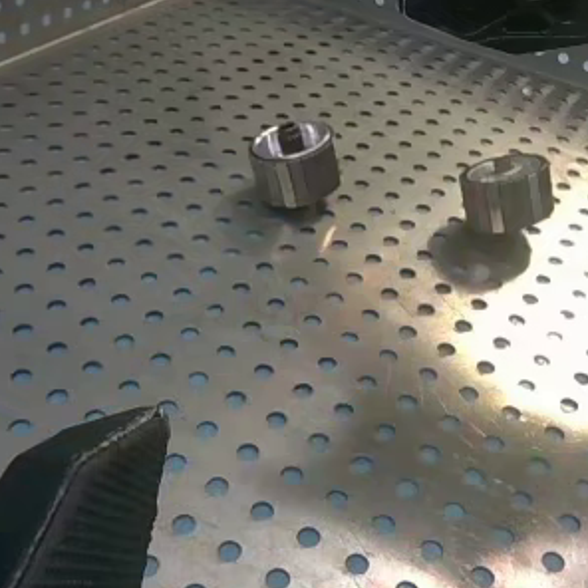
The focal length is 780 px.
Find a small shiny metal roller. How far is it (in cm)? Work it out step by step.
Location: (509, 197)
Opposite edges: (463, 200), (551, 188)
Span in the image = √((551 − 463)² + (200 − 188)²) = 89 px
Physical span ≈ 3.6 cm
Distance from the camera = focal length × physical span / span in the image = 780 × 3.6 / 89 = 31.6 cm
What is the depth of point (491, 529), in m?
0.220
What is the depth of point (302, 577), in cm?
20.4
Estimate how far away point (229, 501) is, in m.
0.219
